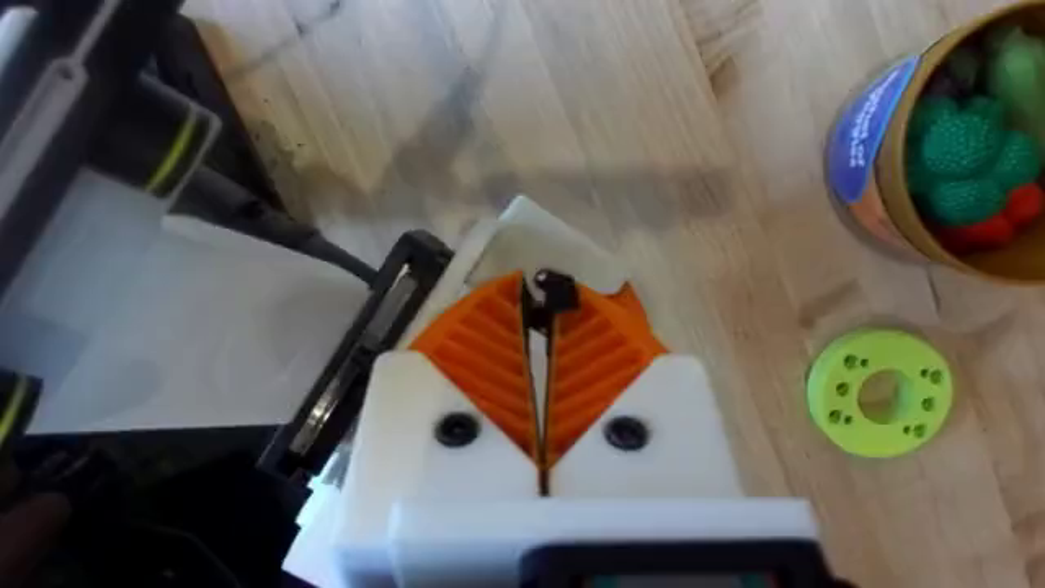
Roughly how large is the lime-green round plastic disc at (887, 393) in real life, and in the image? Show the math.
Actual size ≈ 9.1 cm
Opposite edges: (807, 393), (951, 393)
Apparent size = 951 - 807 = 144 px
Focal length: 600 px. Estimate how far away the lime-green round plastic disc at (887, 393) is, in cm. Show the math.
Depth = focal length · actual size / apparent size = 600 · 9.1 / 144 = 37.9 cm
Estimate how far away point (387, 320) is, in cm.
20.4
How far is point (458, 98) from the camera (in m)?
0.387
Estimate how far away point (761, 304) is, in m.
0.405
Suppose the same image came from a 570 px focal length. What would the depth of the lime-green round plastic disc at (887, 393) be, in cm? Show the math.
Depth = focal length · actual size / apparent size = 570 · 9.1 / 144 = 36.0 cm
